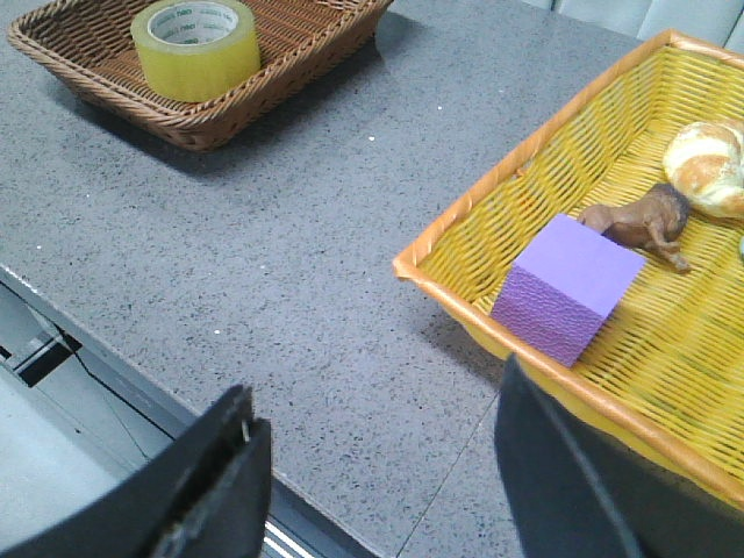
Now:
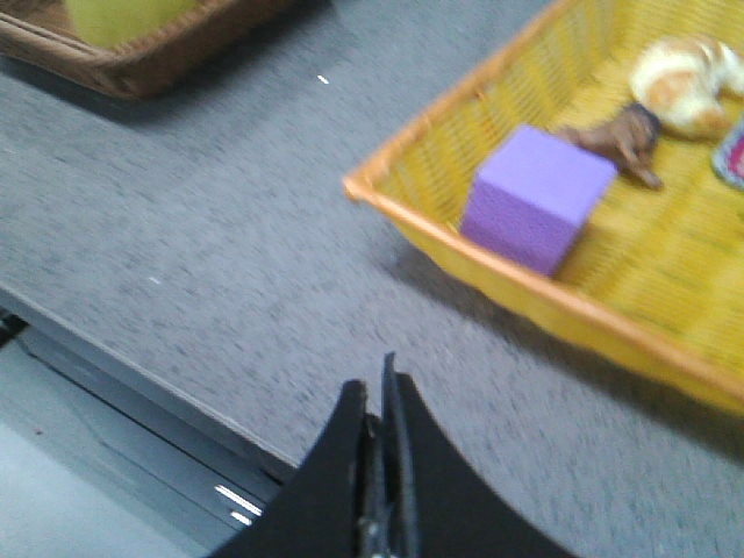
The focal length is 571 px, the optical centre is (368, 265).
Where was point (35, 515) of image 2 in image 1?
[66, 506]
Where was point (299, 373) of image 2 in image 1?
[343, 432]
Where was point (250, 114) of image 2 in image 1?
[304, 170]
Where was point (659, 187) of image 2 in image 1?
[686, 271]
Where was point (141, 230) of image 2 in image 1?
[204, 283]
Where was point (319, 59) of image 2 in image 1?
[367, 117]
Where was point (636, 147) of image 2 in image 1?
[665, 230]
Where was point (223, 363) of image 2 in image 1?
[276, 418]
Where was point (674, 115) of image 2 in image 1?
[704, 199]
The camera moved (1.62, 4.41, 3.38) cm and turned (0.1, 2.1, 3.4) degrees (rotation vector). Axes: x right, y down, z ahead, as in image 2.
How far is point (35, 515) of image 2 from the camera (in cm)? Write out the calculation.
Same point in image 1: (66, 506)
Lens distortion: small
With the camera's turn undone = (66, 506) rotated by (-0.1, -2.1, -3.4) degrees = (54, 530)
Parallax in x = 54 − 35 = 19 px
Pixels from centre = 54 − 368 = -314 px
Depth = (focal length × move right − pixels from centre × move ahead) ÷ parallax = (571 × 1.62 − (-314) × 3.38) ÷ 19 = (925.02 − (-1061.32)) ÷ 19 = 1986.34 ÷ 19 = 104.5 cm
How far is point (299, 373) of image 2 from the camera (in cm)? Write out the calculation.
Same point in image 1: (343, 432)
Lens distortion: small
With the camera's turn undone = (343, 432) rotated by (-0.1, -2.1, -3.4) degrees = (332, 435)
Parallax in y = 435 − 373 = 62 px
Pixels from centre = 435 − 265 = 170 px
Depth = (focal length × move down − pixels from centre × move ahead) ÷ parallax = (571 × 4.41 − 170 × 3.38) ÷ 62 = (2518.11 − 574.6) ÷ 62 = 1943.51 ÷ 62 = 31.3 cm
